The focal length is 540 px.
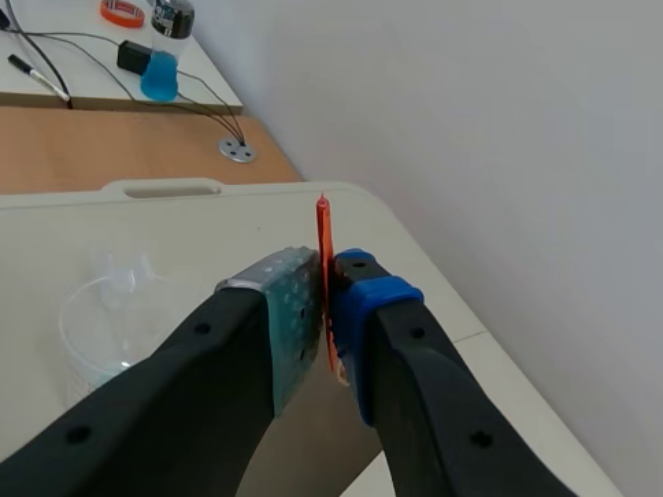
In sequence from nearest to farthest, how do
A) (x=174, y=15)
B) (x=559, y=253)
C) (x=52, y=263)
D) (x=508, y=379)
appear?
(x=52, y=263)
(x=508, y=379)
(x=559, y=253)
(x=174, y=15)

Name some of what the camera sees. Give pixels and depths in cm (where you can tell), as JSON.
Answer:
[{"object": "orange tape roll", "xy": [121, 11], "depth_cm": 125.8}, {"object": "thin orange handle", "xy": [323, 245]}, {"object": "bottle", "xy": [166, 54], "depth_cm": 105.5}]

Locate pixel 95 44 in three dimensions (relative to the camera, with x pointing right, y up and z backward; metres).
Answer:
(-0.479, 0.416, -1.135)

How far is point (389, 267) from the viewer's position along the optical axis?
633 millimetres

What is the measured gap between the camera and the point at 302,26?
1029mm

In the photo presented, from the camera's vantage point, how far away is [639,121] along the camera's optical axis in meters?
0.581

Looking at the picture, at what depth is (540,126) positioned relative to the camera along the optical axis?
0.678 meters

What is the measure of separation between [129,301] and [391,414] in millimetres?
336

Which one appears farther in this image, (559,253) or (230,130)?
(230,130)

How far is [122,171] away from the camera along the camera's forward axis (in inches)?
35.99

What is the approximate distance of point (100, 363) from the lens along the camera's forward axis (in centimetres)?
38.6

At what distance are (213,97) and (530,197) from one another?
2.411 feet

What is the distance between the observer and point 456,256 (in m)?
0.815

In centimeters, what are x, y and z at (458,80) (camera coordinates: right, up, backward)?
(18.4, 24.5, -76.9)

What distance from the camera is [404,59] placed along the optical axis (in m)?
0.843

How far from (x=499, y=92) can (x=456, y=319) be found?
0.326 m

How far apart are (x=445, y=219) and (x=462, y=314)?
0.238m

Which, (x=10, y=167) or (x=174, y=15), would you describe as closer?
(x=10, y=167)
